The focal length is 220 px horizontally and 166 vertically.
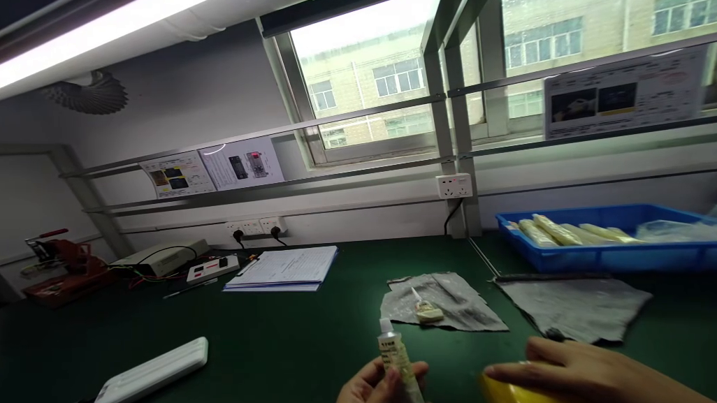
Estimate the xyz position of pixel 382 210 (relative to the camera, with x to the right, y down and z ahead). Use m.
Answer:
(0.091, 0.045, 0.850)

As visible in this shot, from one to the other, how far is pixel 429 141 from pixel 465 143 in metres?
0.200

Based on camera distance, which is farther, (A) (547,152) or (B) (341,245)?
(B) (341,245)

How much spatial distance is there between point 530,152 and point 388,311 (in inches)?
29.47

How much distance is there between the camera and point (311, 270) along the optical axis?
0.677 metres

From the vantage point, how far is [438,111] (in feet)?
1.901

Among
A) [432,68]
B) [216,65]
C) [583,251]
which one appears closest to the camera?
[583,251]

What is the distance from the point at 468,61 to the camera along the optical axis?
2.256 feet

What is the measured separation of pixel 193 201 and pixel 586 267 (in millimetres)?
1256

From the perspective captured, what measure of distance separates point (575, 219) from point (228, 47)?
1.244 meters

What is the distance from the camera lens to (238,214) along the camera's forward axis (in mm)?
931

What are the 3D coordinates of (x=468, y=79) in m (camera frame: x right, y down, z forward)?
(0.374, -0.550, 0.716)

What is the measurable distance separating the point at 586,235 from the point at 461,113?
19.55 inches

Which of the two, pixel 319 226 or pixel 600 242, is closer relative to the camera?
pixel 600 242

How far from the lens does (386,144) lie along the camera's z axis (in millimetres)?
793

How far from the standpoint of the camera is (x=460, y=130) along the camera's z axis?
0.599 meters

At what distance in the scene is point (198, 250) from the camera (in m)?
0.975

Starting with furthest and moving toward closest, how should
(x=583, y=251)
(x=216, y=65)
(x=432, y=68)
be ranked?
(x=216, y=65) → (x=432, y=68) → (x=583, y=251)

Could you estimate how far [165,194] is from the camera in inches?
34.63

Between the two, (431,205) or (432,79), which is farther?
(431,205)

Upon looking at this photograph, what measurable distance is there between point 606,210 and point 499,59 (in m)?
0.651

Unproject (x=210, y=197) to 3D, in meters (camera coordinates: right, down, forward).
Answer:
(-0.598, -0.024, 0.866)

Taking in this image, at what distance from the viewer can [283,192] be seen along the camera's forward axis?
2.690ft
